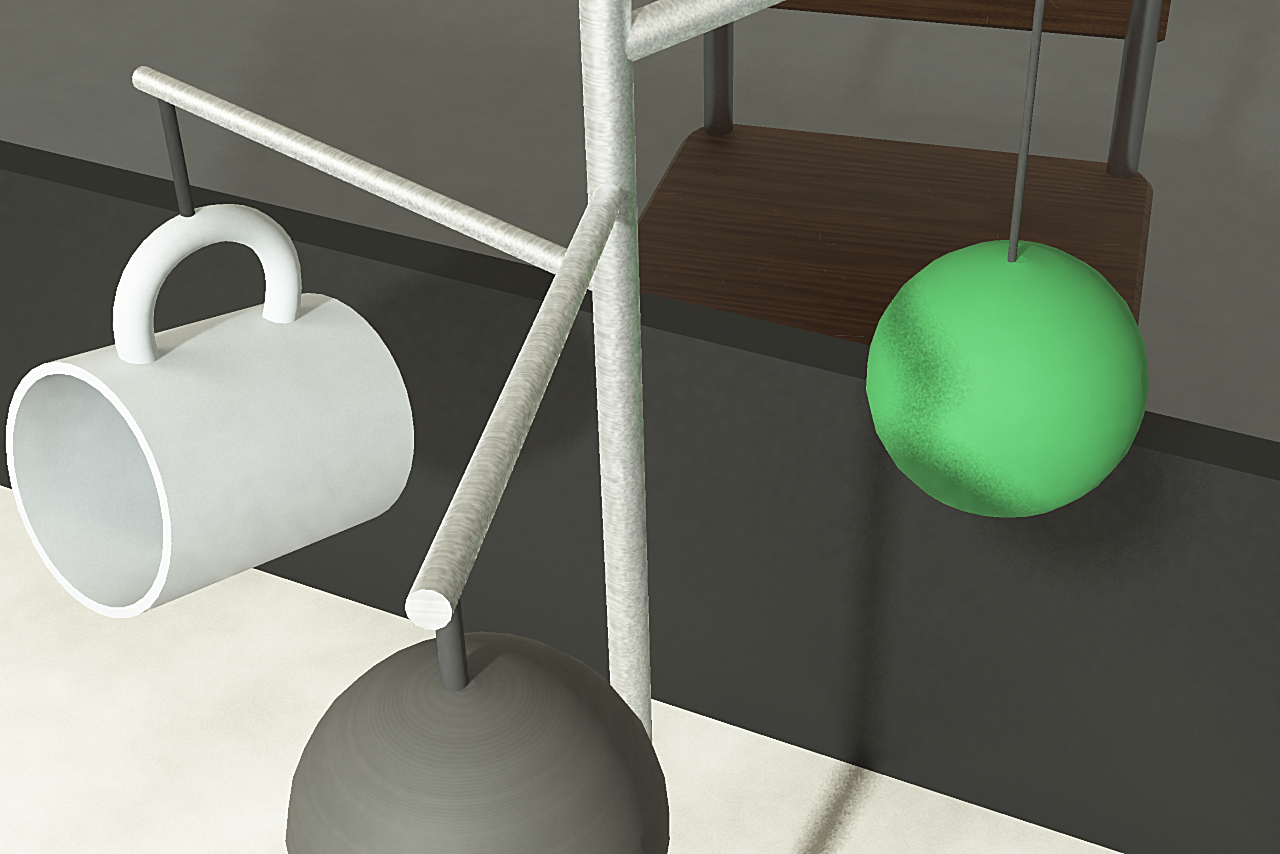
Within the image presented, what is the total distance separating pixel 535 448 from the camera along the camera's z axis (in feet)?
2.251

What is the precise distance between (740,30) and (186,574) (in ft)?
8.884

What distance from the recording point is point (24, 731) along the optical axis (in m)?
0.728

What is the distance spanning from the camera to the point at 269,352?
19.34 inches

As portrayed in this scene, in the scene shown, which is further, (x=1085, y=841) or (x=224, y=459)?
(x=1085, y=841)

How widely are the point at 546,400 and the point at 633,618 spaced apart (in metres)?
0.250

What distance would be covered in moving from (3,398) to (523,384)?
1.982ft

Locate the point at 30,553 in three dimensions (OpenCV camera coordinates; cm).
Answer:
(-27.5, 5.7, 81.9)

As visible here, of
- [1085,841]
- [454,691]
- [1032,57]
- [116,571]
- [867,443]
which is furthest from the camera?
[1085,841]

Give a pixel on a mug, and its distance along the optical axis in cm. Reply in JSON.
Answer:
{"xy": [212, 427], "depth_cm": 46.6}

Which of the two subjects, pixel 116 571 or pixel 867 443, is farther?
pixel 867 443

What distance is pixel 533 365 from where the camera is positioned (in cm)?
28.8

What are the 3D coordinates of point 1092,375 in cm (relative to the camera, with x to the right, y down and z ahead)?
(10.2, -1.2, 40.8)

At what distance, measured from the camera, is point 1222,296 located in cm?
234.8

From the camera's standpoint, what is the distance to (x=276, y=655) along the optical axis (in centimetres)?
76.1

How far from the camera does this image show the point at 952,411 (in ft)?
1.351

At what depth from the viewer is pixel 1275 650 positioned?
1.918 feet

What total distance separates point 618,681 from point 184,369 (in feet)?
0.460
